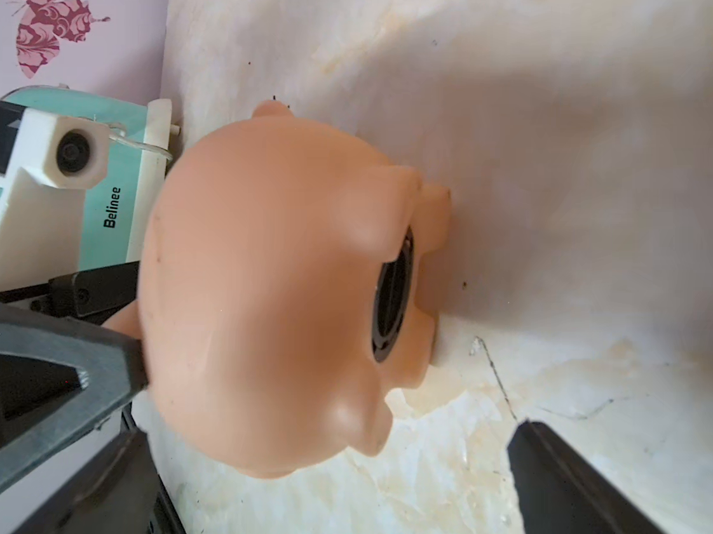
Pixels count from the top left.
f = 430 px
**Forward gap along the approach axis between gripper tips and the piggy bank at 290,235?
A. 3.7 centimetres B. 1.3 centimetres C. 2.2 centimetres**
A

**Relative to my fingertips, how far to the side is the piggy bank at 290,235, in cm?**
1.2 centimetres to the left

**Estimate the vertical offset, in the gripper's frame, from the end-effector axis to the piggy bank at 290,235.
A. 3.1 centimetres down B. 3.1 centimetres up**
B

